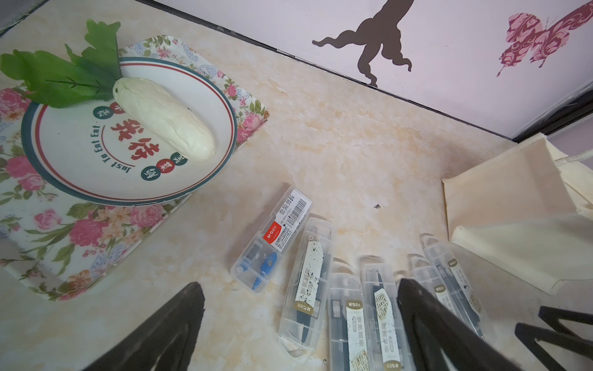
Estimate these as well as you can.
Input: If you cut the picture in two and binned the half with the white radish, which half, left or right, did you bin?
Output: Left.
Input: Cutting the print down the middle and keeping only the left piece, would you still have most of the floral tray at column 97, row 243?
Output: Yes.
